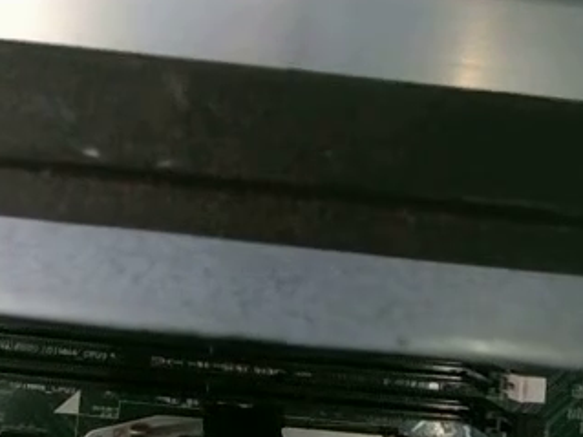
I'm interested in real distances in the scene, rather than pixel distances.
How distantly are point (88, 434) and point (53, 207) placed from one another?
160mm

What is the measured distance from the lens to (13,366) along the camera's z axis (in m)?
0.188

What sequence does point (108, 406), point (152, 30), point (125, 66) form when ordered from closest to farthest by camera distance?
point (125, 66) → point (108, 406) → point (152, 30)

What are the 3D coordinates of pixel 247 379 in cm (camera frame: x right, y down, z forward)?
(-1.2, 4.3, 19.9)

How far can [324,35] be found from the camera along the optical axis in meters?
0.231

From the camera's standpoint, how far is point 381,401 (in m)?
0.204

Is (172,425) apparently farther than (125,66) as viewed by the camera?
Yes

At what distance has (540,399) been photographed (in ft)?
0.633

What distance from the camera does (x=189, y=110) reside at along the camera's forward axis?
0.158ft

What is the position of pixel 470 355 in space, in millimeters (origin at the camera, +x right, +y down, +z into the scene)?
(12, 9, 53)

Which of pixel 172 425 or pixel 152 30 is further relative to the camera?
pixel 152 30

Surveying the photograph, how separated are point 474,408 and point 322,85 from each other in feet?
0.561

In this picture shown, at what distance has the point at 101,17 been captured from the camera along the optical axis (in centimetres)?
22.0

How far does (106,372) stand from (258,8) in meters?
0.120

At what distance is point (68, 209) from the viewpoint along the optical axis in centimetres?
4.8

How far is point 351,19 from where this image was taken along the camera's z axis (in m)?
0.233

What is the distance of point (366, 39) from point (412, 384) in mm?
106

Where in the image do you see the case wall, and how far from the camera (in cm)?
[200, 280], 5.0 cm
